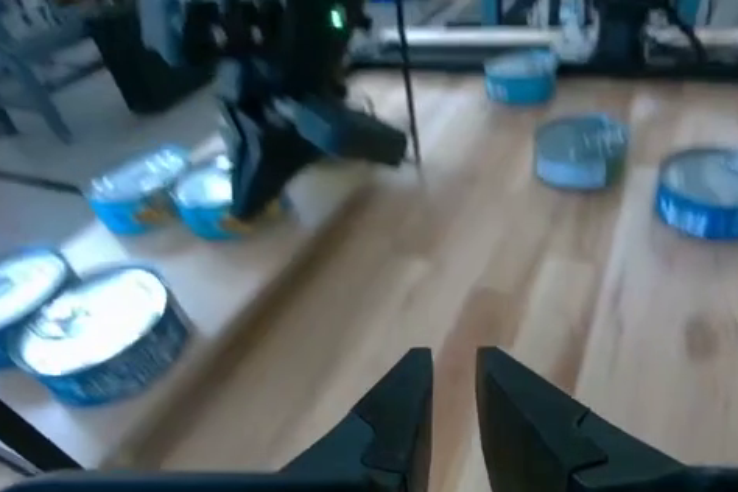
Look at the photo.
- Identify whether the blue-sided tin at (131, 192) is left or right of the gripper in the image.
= left
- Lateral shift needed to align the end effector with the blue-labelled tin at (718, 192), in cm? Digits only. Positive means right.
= 21.4
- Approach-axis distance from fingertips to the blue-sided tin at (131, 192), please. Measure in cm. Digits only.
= 29.8
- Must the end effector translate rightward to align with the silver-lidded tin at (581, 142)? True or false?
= True.
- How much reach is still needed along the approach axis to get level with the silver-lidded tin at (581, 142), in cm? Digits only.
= 36.7
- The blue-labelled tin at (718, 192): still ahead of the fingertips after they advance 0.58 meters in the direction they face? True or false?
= False.
